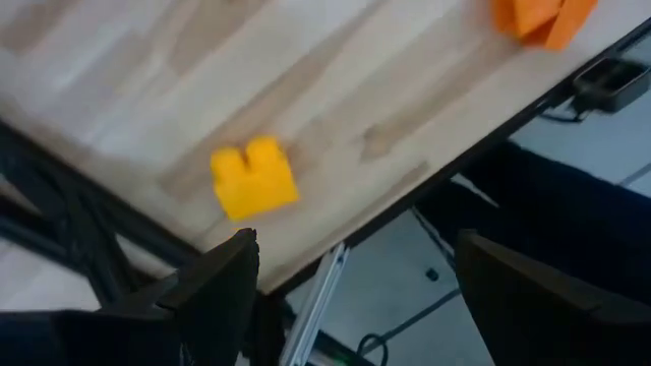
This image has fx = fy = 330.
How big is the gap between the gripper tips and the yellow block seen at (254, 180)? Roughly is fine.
0.18 m
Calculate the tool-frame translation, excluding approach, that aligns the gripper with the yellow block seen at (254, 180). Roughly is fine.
0.07 m left, then 0.03 m down
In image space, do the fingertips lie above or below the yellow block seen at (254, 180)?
below
